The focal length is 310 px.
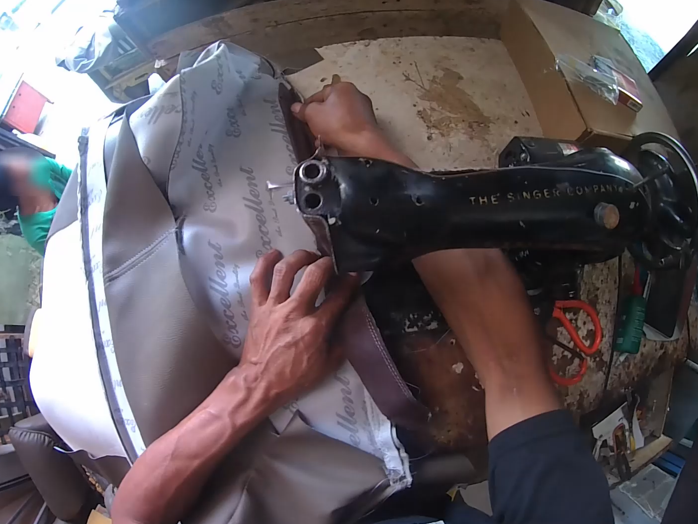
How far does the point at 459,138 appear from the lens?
1.141ft

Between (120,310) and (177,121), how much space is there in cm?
22.4

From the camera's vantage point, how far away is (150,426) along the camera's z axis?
10.04 inches

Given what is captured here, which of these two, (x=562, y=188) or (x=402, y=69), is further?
(x=402, y=69)

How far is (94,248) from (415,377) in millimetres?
459

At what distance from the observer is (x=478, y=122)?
350 mm

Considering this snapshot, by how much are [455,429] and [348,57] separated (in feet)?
1.682

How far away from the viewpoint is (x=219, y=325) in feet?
0.945

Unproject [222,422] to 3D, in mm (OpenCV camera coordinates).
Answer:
(-115, 151, 239)

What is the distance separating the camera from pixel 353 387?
0.934 ft

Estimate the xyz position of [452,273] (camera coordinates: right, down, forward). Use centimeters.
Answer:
(8.9, 1.0, 25.1)

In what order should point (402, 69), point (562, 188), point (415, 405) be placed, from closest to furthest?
point (562, 188) → point (415, 405) → point (402, 69)

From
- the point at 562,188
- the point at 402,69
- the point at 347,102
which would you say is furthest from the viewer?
the point at 402,69

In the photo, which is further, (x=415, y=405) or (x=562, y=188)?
(x=415, y=405)

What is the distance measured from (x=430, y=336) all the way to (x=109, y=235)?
0.407 metres

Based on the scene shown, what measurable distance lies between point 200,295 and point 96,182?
0.924 feet

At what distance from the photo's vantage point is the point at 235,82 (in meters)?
0.298

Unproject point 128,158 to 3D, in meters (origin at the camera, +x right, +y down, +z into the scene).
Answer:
(-0.251, -0.122, 0.268)

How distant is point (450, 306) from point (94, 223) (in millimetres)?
473

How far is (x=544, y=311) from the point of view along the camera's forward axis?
0.309 m

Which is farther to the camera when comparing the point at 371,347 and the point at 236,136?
the point at 236,136

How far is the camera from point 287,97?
334 mm

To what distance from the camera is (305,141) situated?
330 millimetres
